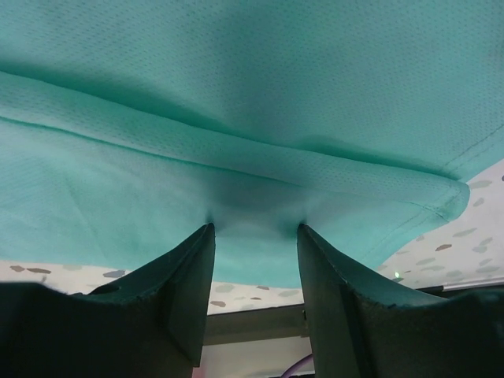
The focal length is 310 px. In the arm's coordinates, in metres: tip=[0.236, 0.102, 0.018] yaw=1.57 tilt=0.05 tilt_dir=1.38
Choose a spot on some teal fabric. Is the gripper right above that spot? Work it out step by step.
Teal fabric: at (160, 118)
Going straight down, the gripper lands at: (254, 221)
Offset right in the picture ~ -0.032 m
Offset up in the picture ~ 0.061 m
Picture right, in the arm's axes = (cos(yaw), sin(yaw)) = (cos(1.57), sin(1.57)) = (0.001, 1.000)
Picture up, in the arm's axes = (-sin(yaw), cos(yaw)) = (-1.000, 0.001)
Move = offset right * picture right + offset up * picture up = -0.032 * (0.001, 1.000) + 0.061 * (-1.000, 0.001) = (-0.061, -0.032) m
New position = tip + move = (0.236, 0.102) + (-0.061, -0.032) = (0.175, 0.070) m
Distance to move = sqrt((-0.061)**2 + (-0.032)**2) = 0.069 m
Lined up (within 0.02 m)? 0.069 >= 0.02, so no
